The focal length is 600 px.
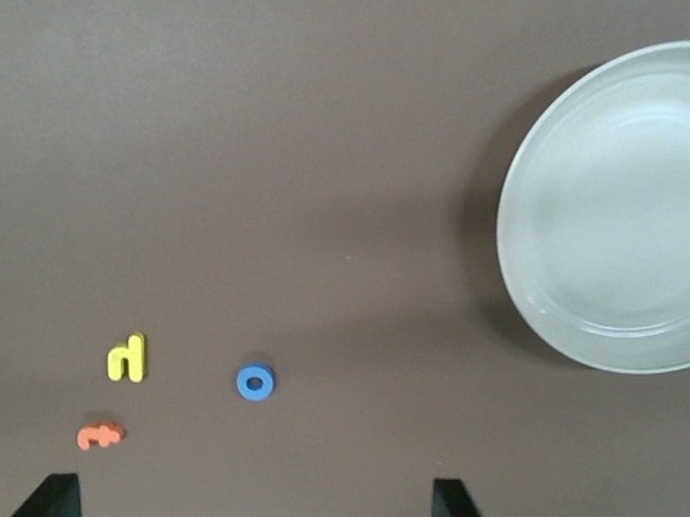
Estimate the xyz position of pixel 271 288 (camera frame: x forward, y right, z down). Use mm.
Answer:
(394, -49, 20)

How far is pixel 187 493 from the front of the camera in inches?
16.88

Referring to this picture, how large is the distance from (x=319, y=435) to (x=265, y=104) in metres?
0.229

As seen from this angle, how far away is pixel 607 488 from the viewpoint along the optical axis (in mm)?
440

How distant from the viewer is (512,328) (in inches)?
16.03

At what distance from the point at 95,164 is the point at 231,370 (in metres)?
0.163

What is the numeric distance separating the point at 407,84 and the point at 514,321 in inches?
6.66

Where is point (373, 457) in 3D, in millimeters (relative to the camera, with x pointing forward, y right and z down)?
(427, 20, 143)

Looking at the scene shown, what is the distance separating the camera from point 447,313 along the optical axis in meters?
0.403

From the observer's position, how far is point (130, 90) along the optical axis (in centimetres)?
36.0

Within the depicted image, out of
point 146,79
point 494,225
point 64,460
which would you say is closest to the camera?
point 146,79

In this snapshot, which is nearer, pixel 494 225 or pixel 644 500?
pixel 494 225

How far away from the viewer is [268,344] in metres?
0.403

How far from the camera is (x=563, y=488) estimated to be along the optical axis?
439 millimetres

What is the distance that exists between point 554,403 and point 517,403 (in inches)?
1.01

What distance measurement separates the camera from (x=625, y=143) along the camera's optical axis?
37.6 cm

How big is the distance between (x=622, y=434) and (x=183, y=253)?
32.9 centimetres

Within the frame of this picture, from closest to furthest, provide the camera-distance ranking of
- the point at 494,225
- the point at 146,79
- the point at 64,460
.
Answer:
the point at 146,79 → the point at 494,225 → the point at 64,460

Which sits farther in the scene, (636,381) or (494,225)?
(636,381)

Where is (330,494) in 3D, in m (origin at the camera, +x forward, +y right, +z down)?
(0.434, -0.011, 0.173)

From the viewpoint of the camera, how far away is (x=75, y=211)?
1.233ft

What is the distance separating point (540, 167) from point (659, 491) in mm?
258
